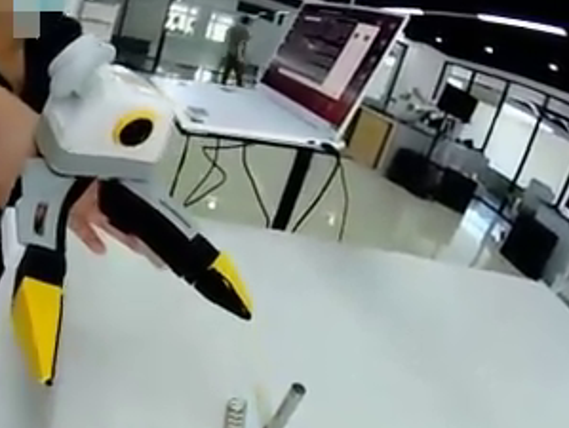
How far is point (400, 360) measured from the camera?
475 millimetres

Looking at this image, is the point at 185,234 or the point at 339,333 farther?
the point at 339,333

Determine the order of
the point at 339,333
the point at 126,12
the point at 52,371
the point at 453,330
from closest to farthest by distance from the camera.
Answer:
the point at 52,371, the point at 339,333, the point at 453,330, the point at 126,12

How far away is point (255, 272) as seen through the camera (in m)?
0.546

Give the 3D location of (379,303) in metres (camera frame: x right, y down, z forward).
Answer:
(0.149, 0.131, 0.598)

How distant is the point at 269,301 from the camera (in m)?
0.489

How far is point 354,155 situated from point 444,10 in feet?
8.410

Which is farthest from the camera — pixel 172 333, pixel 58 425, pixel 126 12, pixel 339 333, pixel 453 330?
pixel 126 12

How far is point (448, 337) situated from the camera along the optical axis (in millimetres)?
583

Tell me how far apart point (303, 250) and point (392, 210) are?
3393 millimetres

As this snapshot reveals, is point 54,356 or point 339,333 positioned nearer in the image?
point 54,356

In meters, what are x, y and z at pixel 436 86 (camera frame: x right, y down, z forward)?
(2.414, -2.027, 5.800)

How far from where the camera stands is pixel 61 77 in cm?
19.7

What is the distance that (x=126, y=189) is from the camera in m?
0.256

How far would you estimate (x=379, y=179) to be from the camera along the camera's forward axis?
15.720ft

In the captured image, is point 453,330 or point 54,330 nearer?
point 54,330

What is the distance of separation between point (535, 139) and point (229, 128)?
18.134ft

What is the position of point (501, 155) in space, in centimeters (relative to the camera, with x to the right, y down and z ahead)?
(310.2, -93.7, 513.2)

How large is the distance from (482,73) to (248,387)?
6465 millimetres

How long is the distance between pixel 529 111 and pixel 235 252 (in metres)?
5.898

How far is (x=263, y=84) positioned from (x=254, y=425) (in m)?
0.778

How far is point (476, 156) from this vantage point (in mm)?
4885

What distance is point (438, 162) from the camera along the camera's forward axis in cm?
483.5
